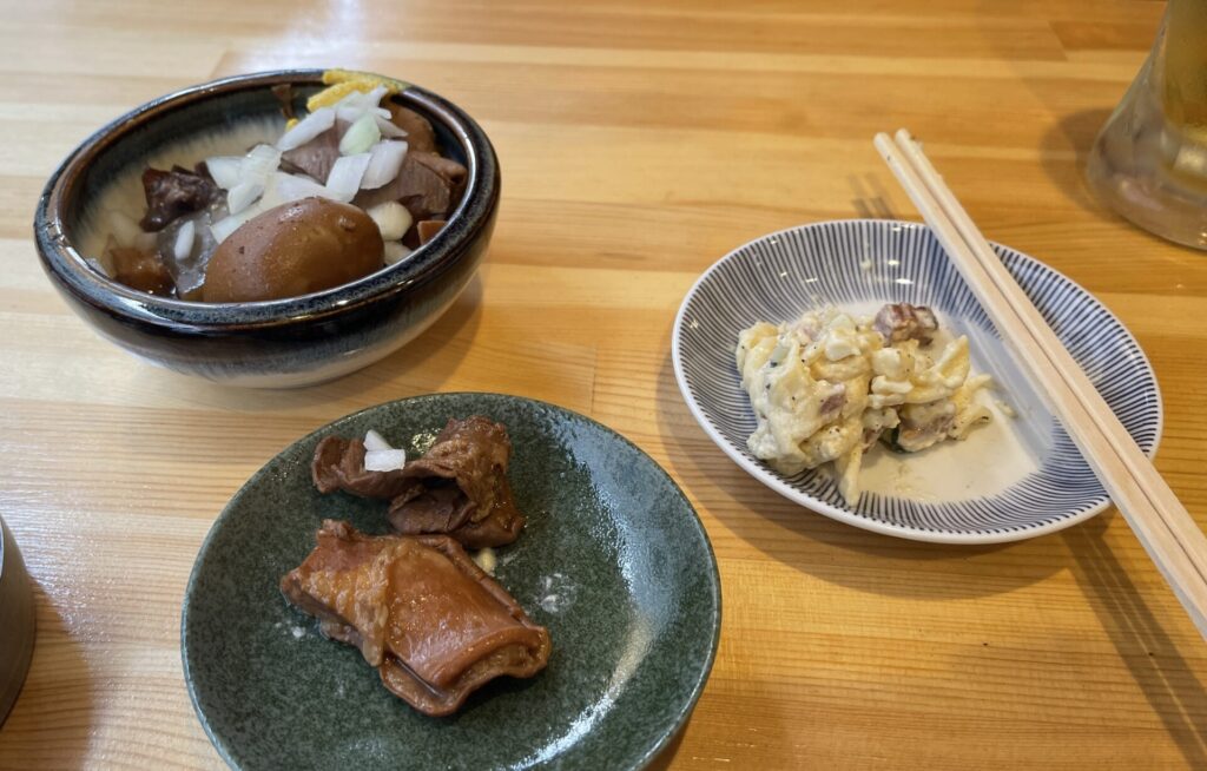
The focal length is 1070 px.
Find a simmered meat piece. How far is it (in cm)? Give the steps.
Position in the image: (416, 614)
Opposite edges: (303, 561), (540, 670)
Apparent size = √((540 − 303)² + (670 − 561)²) = 261 px
Real size ≈ 5.9 cm
Distance from the camera = focal length × real size ÷ apparent size = 1070 × 5.9 ÷ 261 = 24.2 cm
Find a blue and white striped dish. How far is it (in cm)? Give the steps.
Position in the image: (948, 473)
Opposite edges: (687, 296), (1151, 455)
Apparent size = √((1151 − 687)² + (455 − 296)²) = 490 px
Real size ≈ 14.3 cm
Distance from the camera = focal length × real size ÷ apparent size = 1070 × 14.3 ÷ 490 = 31.2 cm
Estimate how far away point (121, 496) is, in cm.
29.2
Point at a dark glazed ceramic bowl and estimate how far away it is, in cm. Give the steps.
Position in the image: (262, 323)
Opposite edges: (34, 237), (480, 258)
Apparent size = √((480 − 34)² + (258 − 237)²) = 446 px
Real size ≈ 11.7 cm
Distance from the camera = focal length × real size ÷ apparent size = 1070 × 11.7 ÷ 446 = 28.1 cm
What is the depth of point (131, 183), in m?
0.328
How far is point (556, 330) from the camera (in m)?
0.343
